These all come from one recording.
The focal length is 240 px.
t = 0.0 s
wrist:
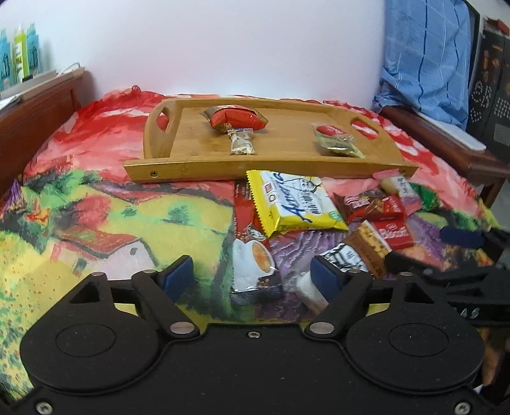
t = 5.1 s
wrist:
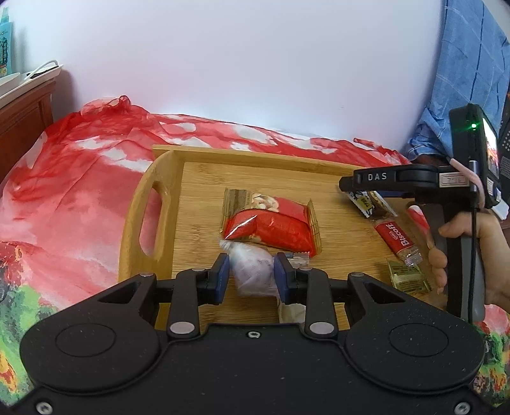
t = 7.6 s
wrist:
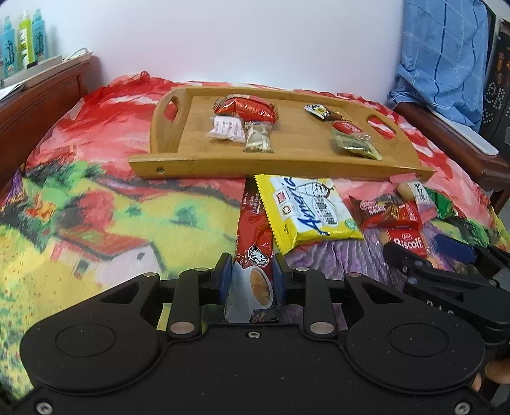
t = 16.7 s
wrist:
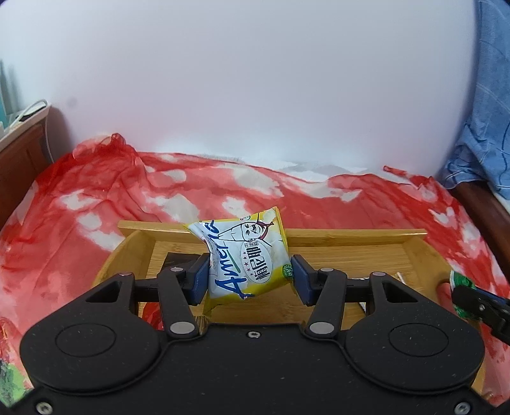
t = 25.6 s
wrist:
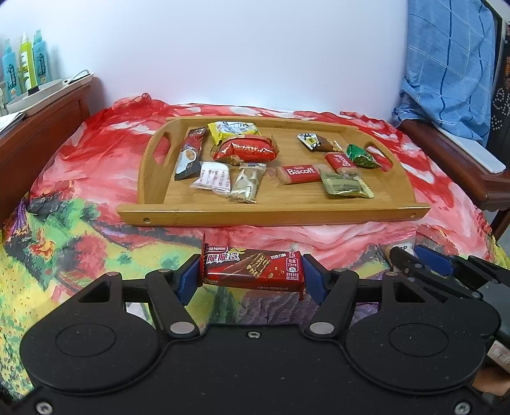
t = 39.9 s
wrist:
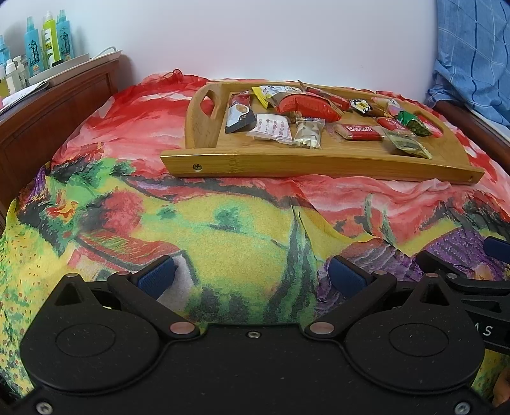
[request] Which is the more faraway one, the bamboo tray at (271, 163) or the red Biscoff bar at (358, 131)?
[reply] The red Biscoff bar.
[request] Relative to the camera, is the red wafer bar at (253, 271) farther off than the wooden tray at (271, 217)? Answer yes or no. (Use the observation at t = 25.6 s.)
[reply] No.
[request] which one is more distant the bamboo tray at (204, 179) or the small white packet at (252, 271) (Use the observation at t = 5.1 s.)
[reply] The bamboo tray.
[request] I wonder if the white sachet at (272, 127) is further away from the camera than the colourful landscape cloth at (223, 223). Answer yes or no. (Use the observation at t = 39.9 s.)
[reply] Yes.
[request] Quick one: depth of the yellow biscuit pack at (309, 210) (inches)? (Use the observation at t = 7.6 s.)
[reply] 7.7 in.
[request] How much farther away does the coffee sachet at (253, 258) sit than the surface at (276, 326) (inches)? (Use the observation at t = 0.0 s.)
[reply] 4.2 in.
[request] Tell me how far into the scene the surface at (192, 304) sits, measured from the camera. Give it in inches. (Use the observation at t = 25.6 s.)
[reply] 7.2 in.
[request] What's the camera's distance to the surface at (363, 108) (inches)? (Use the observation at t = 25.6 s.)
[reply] 26.3 in.
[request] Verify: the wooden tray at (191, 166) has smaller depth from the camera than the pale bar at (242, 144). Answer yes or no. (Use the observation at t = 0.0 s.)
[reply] Yes.
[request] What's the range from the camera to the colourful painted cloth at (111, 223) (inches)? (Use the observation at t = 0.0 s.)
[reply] 7.6 in.
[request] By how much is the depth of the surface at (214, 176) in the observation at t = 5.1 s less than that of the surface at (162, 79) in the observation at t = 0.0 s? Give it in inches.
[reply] 12.5 in.
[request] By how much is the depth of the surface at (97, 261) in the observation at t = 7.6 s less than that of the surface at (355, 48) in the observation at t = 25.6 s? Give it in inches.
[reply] 15.2 in.
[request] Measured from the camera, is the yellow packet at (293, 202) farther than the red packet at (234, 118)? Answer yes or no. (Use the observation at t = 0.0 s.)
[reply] No.
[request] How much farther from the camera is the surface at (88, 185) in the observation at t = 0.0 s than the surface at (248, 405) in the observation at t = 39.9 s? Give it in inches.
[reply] 7.7 in.
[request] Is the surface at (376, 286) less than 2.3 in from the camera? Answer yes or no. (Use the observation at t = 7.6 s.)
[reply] No.
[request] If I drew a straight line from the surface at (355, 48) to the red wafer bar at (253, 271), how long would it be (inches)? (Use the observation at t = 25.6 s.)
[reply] 27.7 in.
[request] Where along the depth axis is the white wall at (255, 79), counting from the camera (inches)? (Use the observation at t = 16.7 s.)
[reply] 14.9 in.
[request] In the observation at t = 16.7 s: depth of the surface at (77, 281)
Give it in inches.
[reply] 7.4 in.
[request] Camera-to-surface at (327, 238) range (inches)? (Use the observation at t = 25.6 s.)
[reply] 9.4 in.
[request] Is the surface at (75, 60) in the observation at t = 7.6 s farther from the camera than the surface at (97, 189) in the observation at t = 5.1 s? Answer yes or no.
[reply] Yes.
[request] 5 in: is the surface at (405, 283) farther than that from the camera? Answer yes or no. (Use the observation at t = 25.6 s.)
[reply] No.
